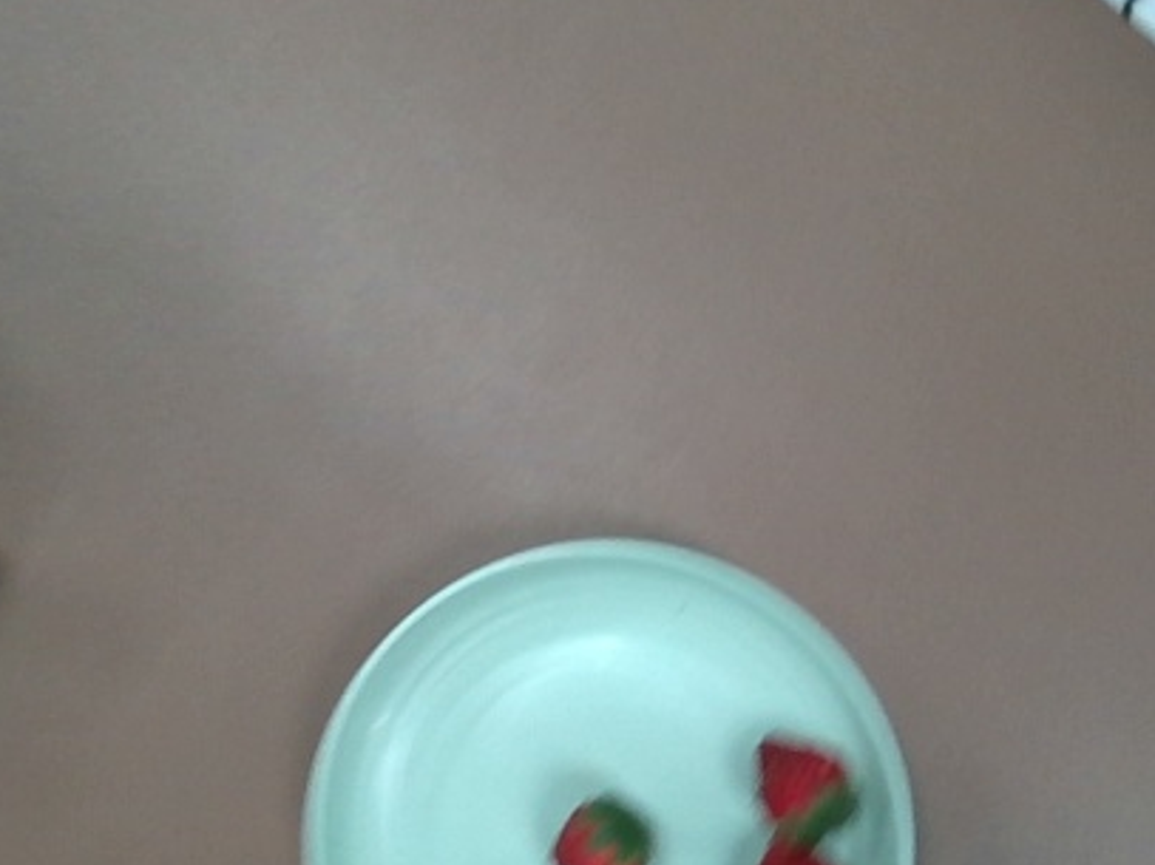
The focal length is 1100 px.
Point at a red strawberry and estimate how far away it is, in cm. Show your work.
Pixel: (605, 840)
Endpoints: (565, 823), (646, 863)
Span in pixels = √((646 − 565)² + (863 − 823)²) = 90 px
Physical span ≈ 2.9 cm
Distance = focal length × physical span ÷ span in pixels = 1100 × 2.9 ÷ 90 = 35.4 cm
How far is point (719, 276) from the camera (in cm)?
38.5
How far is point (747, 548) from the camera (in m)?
0.384
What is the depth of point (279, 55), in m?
0.401
